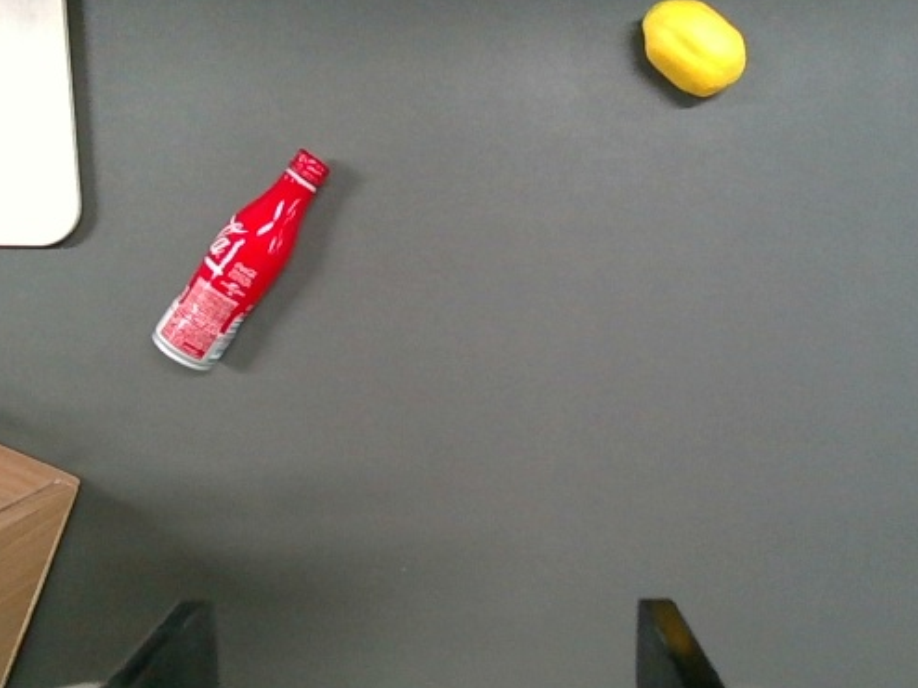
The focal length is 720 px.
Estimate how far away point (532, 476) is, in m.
0.61
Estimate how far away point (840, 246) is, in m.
0.58
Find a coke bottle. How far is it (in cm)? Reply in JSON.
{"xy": [238, 264], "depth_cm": 52.9}
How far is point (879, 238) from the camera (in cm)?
58.3
